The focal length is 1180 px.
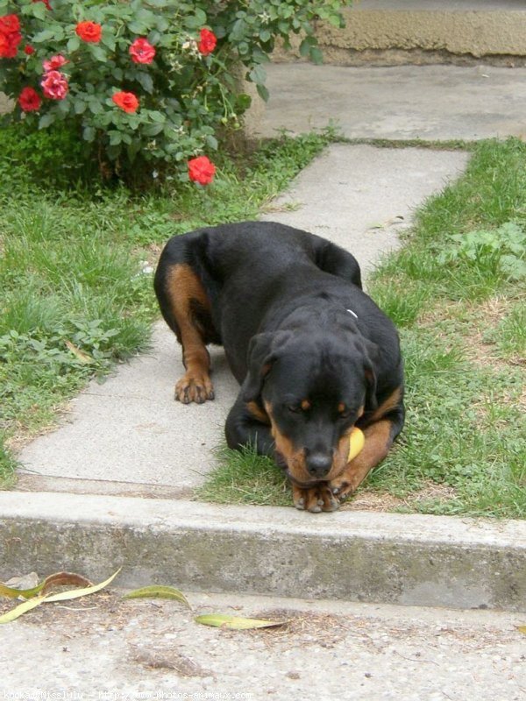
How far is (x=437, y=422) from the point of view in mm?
4664

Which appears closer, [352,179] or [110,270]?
[110,270]

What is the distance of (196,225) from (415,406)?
8.32 ft

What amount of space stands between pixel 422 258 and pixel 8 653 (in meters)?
3.35

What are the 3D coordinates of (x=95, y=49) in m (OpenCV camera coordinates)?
(-0.94, -1.69, 6.61)

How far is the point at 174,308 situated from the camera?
543cm

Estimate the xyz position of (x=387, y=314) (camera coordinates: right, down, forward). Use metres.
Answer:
(0.59, -0.17, 5.60)

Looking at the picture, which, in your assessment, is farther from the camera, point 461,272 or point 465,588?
point 461,272

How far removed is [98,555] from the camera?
405 cm

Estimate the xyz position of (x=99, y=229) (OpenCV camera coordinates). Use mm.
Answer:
(-961, -714, 6910)

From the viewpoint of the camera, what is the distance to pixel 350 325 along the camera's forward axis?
4.27 m

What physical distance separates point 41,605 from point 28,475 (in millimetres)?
653

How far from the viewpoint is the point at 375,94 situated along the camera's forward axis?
31.7ft

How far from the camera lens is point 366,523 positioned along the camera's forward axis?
3.96 metres

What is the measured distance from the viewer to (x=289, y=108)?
9.32 m

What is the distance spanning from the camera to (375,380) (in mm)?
4117

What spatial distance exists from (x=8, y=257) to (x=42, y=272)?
0.27 metres

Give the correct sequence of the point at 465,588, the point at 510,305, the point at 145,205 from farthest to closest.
the point at 145,205
the point at 510,305
the point at 465,588

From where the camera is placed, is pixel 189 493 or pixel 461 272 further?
pixel 461 272

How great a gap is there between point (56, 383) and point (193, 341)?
0.66 m

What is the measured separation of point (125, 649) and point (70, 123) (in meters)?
4.63

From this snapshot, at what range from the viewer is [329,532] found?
3.91 meters

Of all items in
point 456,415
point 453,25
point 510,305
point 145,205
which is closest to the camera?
point 456,415
